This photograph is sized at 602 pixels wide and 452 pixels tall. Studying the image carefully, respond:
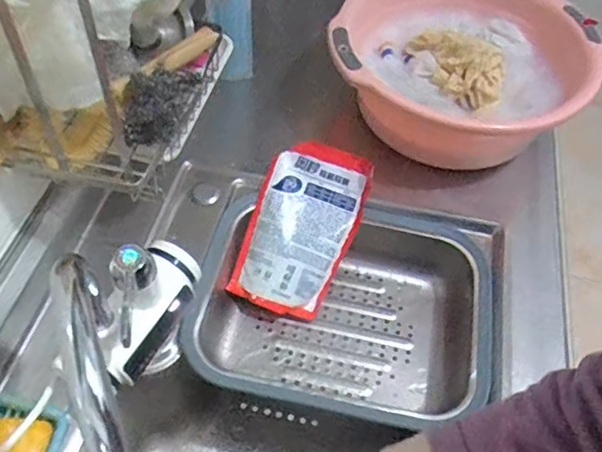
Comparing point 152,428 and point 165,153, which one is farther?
point 152,428

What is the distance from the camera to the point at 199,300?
644 mm

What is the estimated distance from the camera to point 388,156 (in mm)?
782

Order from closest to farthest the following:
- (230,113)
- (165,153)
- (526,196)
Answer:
(165,153) < (526,196) < (230,113)

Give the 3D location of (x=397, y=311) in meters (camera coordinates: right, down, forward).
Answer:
(0.128, 0.113, 0.745)

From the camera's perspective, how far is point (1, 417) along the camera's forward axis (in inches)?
21.06

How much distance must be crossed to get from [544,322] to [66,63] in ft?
1.915

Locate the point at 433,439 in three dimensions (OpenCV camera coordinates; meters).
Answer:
(0.092, 0.148, 0.390)

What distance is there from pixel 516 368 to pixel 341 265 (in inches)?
10.28

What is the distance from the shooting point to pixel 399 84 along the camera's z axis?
0.807 metres

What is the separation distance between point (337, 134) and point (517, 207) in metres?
0.273

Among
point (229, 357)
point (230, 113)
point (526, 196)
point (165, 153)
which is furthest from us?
point (230, 113)

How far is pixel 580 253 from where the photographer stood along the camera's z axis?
1727 millimetres

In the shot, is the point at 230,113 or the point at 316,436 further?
the point at 230,113

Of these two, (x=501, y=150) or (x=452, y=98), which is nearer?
(x=501, y=150)

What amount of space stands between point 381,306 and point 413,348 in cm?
6.9

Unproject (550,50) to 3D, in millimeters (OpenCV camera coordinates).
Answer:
(413, -291, 931)

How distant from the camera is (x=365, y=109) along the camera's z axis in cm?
77.4

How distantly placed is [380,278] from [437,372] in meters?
0.144

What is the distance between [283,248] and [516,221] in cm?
30.9

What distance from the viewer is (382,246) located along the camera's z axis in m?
0.758

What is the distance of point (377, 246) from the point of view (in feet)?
2.489

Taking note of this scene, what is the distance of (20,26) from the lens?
426mm
